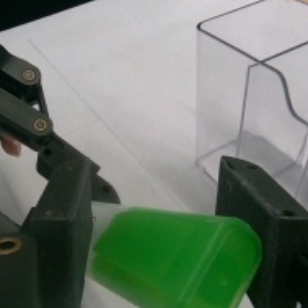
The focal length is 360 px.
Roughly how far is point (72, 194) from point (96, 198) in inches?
2.16

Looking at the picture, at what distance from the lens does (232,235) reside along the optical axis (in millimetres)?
73

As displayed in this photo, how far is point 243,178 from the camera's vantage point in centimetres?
8.9

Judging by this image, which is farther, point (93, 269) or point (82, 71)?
point (82, 71)

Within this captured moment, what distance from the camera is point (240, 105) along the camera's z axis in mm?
184

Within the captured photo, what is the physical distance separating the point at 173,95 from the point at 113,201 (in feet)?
0.67

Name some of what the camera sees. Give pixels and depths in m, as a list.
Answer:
- bright green cap (176, 269): 0.071 m

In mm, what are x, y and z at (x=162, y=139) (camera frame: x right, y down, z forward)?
(6, -11, 283)

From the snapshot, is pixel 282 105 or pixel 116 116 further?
pixel 116 116

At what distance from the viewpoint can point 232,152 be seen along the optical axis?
21.0 centimetres

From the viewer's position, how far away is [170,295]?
0.224 ft

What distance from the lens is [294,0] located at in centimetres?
19.9

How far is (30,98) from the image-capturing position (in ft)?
0.48

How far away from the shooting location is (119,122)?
0.991 feet

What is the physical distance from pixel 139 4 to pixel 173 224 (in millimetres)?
452

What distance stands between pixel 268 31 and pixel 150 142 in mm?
115

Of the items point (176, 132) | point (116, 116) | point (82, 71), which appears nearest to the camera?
point (176, 132)

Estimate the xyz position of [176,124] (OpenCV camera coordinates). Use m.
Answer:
(0.018, -0.024, 0.295)
